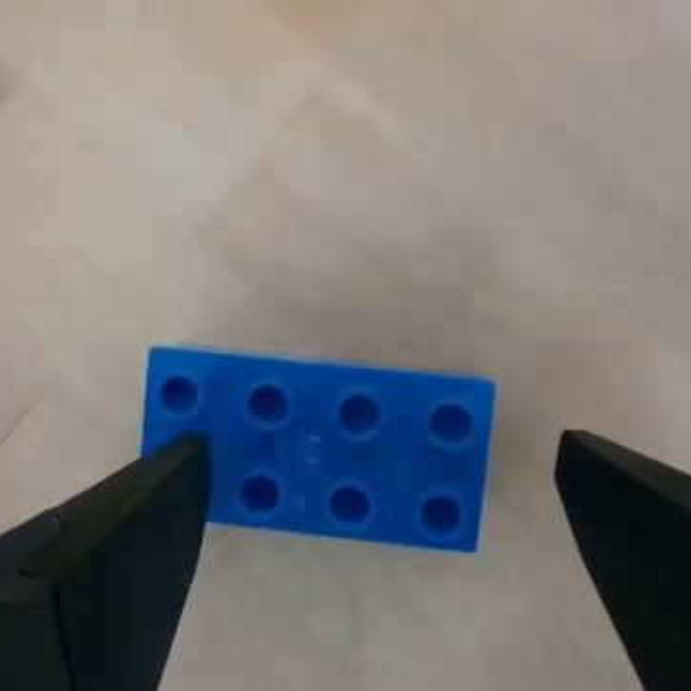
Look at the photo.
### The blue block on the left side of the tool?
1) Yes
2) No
1) Yes

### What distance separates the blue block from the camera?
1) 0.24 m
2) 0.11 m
2) 0.11 m

